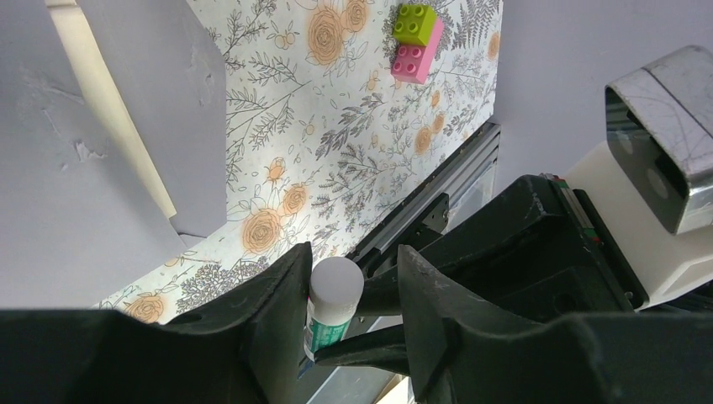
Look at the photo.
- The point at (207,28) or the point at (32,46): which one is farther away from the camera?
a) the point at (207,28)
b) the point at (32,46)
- a
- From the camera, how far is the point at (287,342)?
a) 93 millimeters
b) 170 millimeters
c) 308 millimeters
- a
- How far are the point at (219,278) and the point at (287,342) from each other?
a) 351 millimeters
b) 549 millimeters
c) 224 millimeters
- c
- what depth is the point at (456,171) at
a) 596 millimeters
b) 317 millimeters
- a
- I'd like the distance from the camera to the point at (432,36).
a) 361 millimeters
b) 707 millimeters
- a
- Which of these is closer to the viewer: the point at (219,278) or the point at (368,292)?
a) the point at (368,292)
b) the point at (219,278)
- a
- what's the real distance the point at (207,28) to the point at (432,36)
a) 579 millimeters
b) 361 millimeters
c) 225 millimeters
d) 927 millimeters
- c
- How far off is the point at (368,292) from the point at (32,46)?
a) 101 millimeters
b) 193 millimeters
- b
